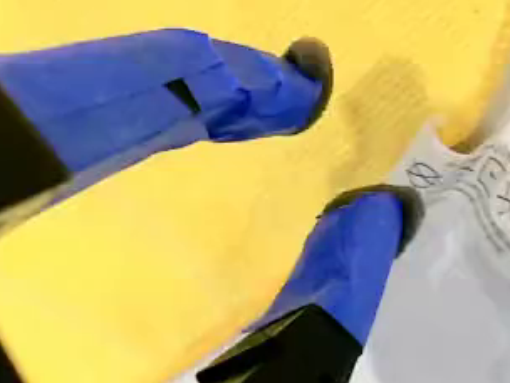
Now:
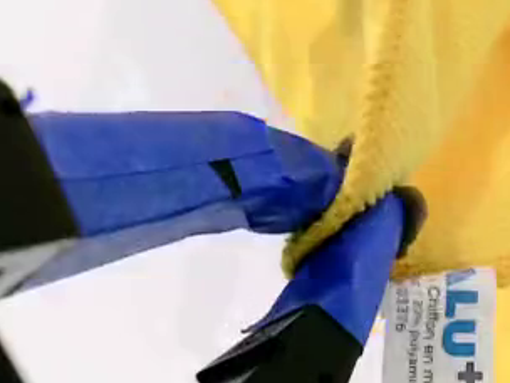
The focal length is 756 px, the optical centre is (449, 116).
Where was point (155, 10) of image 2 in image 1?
out of view
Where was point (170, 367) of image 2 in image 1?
out of view
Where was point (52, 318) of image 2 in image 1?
out of view
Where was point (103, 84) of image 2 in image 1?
out of view
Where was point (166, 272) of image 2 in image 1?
out of view
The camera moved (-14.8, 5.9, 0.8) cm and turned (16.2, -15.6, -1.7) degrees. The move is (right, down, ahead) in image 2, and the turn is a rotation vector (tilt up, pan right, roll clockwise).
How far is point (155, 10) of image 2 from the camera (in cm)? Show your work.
In image 1: out of view, so can't triangulate
Estimated depth ≈ 47.0 cm
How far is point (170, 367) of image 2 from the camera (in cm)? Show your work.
In image 1: out of view, so can't triangulate
Estimated depth ≈ 44.4 cm
